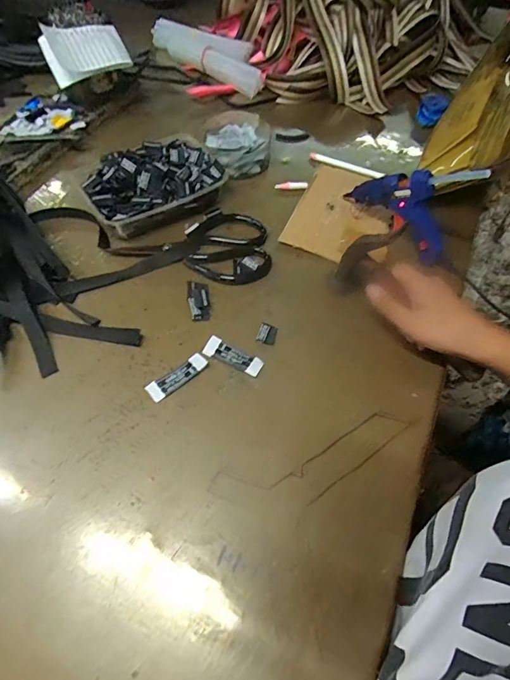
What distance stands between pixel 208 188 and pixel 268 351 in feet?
0.752

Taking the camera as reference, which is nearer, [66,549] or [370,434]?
[66,549]

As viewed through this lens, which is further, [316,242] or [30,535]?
[316,242]

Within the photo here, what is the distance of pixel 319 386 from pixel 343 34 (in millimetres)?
603

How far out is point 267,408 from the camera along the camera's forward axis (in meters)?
0.401

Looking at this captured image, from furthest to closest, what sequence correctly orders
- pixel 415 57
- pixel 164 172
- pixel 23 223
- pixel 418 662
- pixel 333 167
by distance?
pixel 415 57, pixel 333 167, pixel 164 172, pixel 23 223, pixel 418 662

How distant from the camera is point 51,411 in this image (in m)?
0.391

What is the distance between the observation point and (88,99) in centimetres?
62.9

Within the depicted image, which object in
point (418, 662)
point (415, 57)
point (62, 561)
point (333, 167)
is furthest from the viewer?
point (415, 57)

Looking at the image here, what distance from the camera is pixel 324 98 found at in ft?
2.222

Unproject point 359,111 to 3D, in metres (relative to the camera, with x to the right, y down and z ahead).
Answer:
(0.174, -0.381, 0.695)

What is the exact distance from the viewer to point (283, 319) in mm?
461

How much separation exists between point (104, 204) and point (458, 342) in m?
0.409

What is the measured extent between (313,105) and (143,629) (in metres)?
0.725

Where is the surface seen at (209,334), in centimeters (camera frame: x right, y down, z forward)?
(-4.8, -0.6, 43.7)

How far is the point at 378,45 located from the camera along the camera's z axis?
0.686m

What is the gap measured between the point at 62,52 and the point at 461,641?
2.355ft

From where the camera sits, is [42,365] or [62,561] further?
[42,365]

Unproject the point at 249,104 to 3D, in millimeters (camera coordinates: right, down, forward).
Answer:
(-9, -394, 696)

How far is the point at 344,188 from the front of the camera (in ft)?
1.837

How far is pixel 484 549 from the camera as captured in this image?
0.229 m

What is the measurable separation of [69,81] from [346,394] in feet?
1.808

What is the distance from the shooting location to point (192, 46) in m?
0.705
